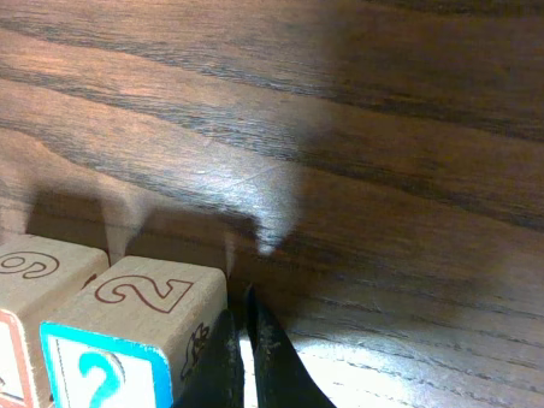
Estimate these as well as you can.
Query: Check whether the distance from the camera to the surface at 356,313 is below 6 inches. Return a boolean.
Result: True
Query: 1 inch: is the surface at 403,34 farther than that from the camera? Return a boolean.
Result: True
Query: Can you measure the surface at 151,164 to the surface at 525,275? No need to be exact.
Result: About 3 inches
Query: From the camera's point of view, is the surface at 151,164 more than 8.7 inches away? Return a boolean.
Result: False
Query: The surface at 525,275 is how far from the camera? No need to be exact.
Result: About 3 inches
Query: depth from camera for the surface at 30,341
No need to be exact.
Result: About 3 inches
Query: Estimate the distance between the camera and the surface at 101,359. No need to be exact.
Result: About 3 inches
